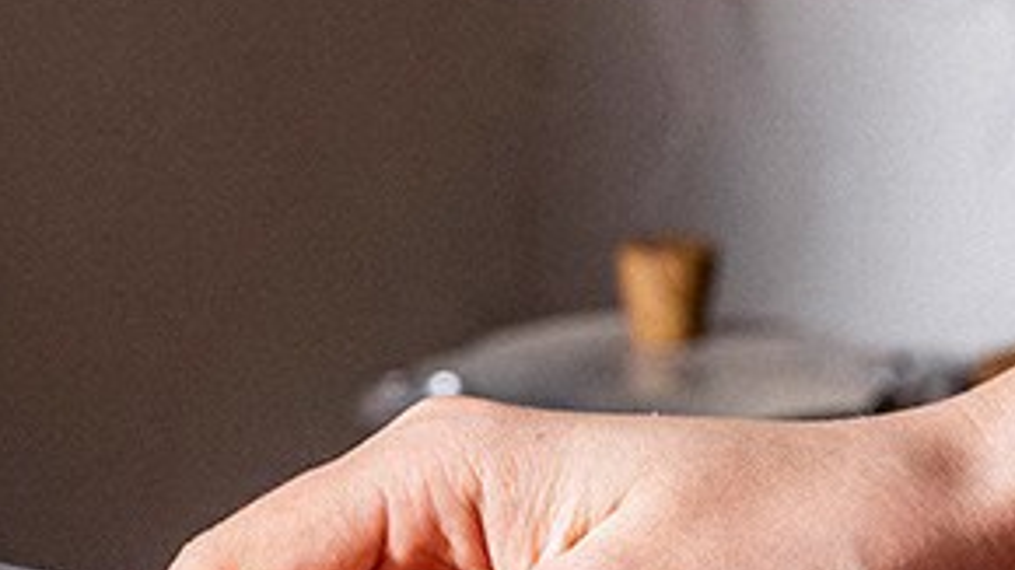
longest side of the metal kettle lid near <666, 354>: 0.11 meters
